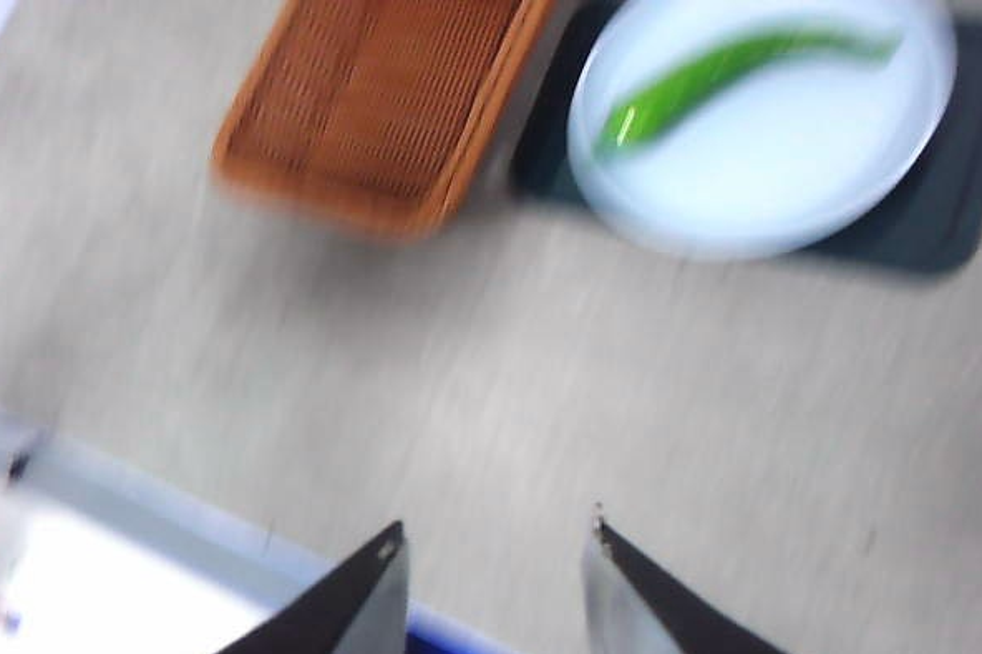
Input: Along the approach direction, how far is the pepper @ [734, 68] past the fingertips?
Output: Around 36.2 cm.
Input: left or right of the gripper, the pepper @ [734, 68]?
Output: Right.
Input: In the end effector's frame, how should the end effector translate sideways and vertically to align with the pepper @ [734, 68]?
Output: 13.4 cm to the right; 9.1 cm up.
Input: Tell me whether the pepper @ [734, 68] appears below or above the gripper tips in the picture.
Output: Above.
